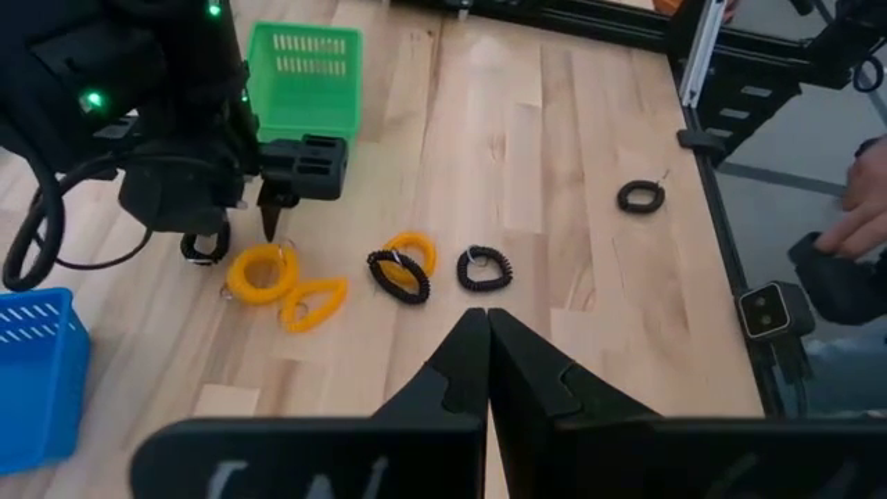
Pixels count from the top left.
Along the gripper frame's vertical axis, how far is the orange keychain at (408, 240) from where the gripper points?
7.7 cm down

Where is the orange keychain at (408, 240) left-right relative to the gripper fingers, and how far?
4.8 cm to the left

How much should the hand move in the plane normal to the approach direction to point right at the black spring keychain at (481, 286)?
2.0 cm to the right, then 11.2 cm down

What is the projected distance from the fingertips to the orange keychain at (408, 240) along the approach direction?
about 30.4 cm

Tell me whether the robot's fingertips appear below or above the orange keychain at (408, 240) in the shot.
below

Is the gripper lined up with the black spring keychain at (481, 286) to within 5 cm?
no

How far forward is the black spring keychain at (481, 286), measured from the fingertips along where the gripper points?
about 27.8 cm

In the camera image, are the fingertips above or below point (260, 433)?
above

